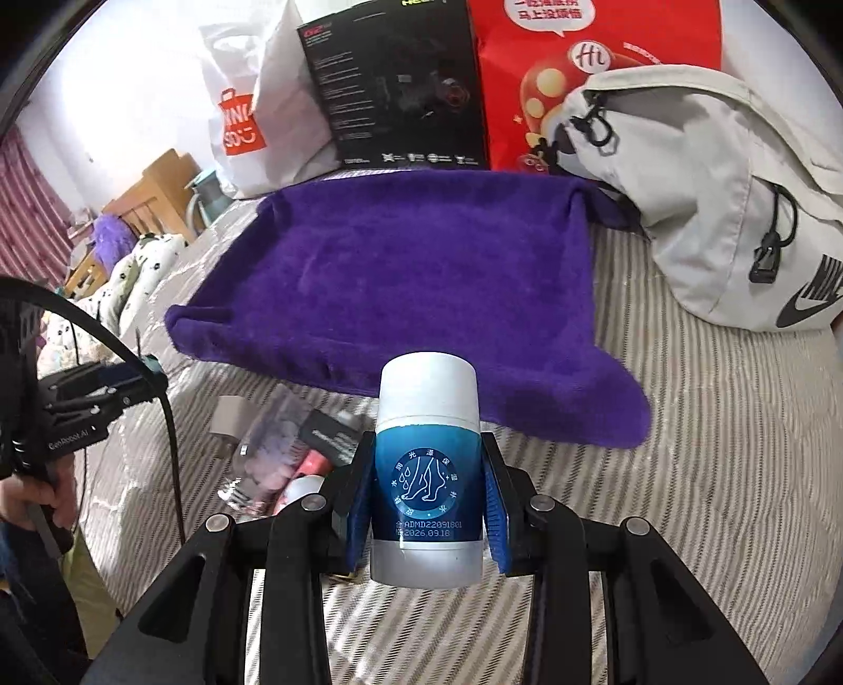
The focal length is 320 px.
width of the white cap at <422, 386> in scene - 3 centimetres
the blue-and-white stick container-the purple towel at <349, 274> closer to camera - The blue-and-white stick container
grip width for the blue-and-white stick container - 3 centimetres
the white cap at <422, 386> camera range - 10 centimetres
